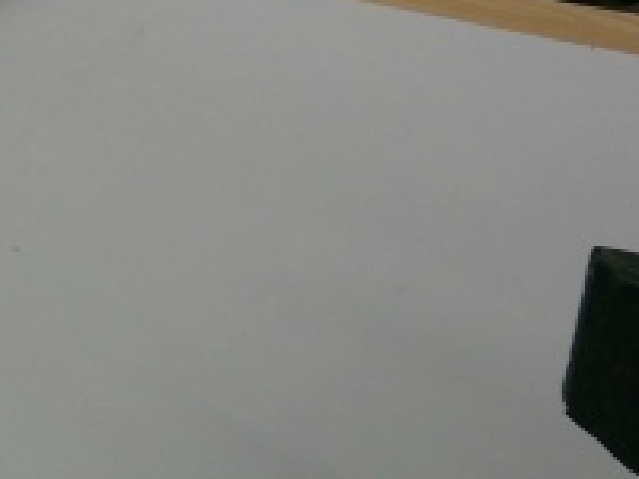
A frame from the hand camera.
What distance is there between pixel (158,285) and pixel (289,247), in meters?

About 0.056 m

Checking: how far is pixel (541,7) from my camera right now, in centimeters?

About 48.9 cm

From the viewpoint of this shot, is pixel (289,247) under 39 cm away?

Yes

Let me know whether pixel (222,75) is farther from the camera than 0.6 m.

No

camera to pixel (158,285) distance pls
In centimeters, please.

About 27.1 cm

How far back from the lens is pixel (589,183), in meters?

About 0.324 m

